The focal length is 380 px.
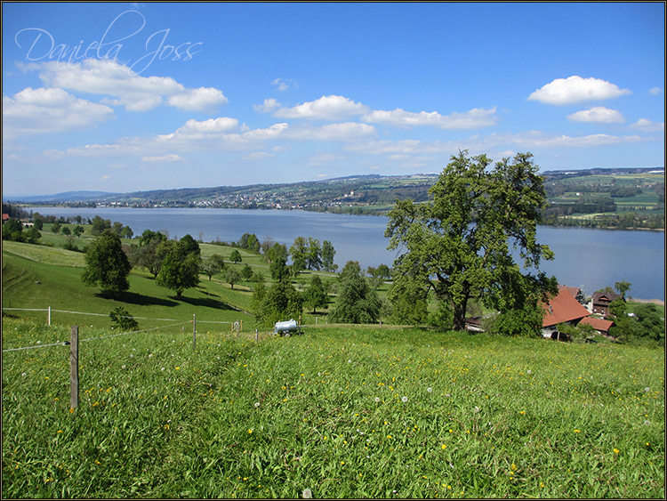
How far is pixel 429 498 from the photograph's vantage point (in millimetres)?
4352

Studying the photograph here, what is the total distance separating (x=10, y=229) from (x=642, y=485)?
70574 mm

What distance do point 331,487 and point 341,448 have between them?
1.99 ft

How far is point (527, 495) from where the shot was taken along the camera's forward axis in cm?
434

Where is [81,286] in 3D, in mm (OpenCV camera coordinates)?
(-32118, 4645, 48500)

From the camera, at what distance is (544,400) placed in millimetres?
6758

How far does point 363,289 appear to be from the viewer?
45625mm

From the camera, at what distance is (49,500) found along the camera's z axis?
162 inches

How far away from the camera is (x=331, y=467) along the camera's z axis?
467cm

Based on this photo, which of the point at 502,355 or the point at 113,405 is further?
the point at 502,355

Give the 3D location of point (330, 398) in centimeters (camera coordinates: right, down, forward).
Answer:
(-5, 241, 623)

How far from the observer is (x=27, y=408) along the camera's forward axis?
5.57 meters

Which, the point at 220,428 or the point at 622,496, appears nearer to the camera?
the point at 622,496

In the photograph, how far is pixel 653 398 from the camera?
743 centimetres

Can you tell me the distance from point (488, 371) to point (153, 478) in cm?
725

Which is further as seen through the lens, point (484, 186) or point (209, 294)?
point (209, 294)

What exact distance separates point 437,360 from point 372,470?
5643 mm

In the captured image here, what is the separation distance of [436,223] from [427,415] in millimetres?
14831

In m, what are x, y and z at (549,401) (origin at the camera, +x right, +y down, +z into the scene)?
(3.79, 2.66, 6.70)

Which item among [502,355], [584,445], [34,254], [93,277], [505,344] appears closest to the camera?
[584,445]

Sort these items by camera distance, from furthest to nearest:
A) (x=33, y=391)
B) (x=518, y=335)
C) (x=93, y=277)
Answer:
(x=93, y=277), (x=518, y=335), (x=33, y=391)

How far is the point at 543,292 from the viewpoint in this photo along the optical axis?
19609 millimetres

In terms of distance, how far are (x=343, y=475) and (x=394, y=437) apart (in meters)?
1.00
